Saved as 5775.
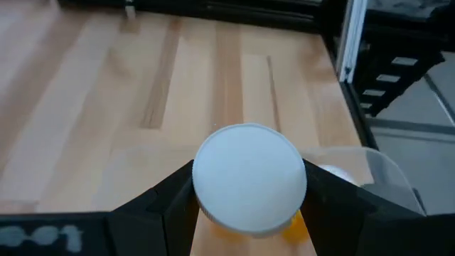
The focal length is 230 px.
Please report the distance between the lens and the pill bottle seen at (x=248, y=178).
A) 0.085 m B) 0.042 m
A
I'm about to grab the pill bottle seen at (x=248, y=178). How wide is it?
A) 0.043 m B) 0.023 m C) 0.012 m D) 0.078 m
A
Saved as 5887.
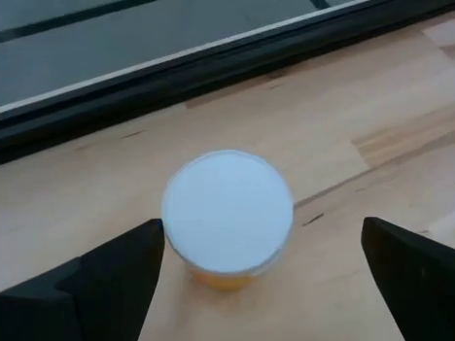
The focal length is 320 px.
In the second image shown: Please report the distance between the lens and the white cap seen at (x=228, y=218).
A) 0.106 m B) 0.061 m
A
